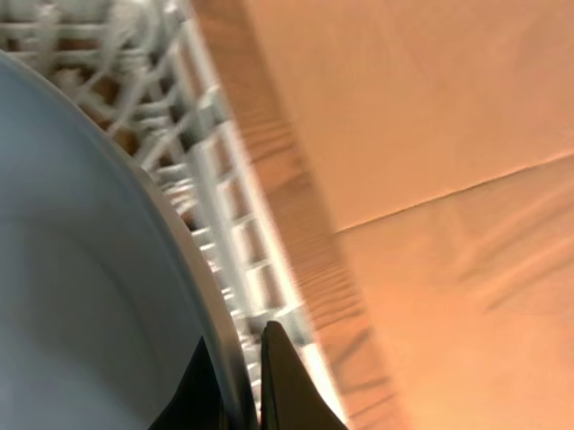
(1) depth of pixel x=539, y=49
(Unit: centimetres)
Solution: Roughly 28.9 cm
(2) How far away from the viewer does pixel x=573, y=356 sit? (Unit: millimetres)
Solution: Roughly 329 mm
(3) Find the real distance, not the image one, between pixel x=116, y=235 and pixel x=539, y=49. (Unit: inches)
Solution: Roughly 12.4 in
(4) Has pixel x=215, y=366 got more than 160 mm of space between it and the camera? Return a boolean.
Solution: False
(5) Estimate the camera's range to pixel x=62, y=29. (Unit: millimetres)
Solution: Roughly 320 mm
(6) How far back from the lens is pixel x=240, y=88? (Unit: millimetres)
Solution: Roughly 462 mm
